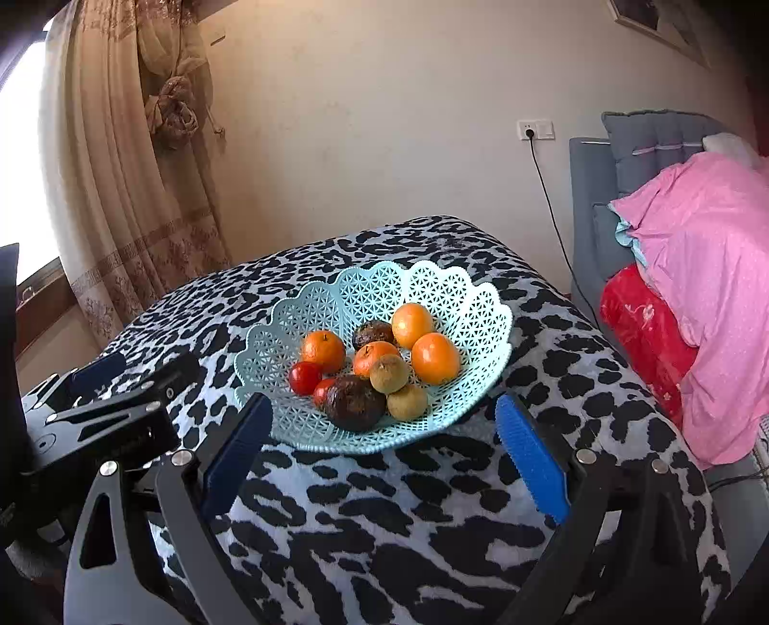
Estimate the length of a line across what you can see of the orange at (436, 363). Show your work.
Real size ≈ 4.0 cm
Endpoints: (423, 335), (446, 382)
Apparent size = √((446 − 423)² + (382 − 335)²) = 52 px
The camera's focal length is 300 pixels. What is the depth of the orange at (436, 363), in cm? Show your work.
Depth = focal length × real size / apparent size = 300 × 4.0 / 52 = 23.1 cm
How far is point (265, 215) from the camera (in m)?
1.259
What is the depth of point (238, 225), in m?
1.289
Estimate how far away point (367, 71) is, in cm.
90.8
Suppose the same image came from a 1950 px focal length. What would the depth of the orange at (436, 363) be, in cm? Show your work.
Depth = focal length × real size / apparent size = 1950 × 4.0 / 52 = 150.0 cm
